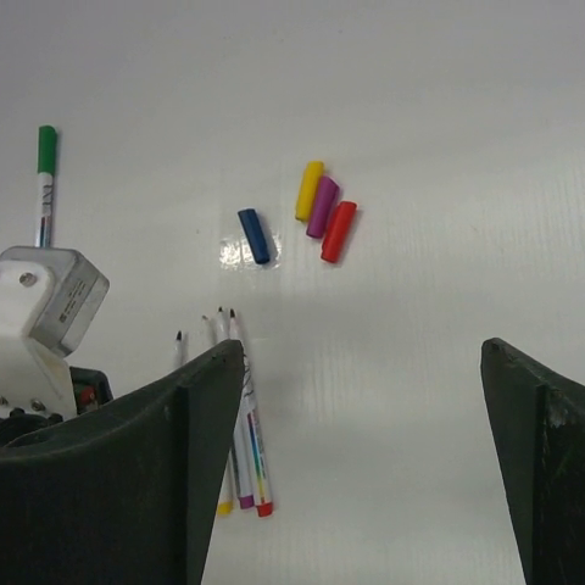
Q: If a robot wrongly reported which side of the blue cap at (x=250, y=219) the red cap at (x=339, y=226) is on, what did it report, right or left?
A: left
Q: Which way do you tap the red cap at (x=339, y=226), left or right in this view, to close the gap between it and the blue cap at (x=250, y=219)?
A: left
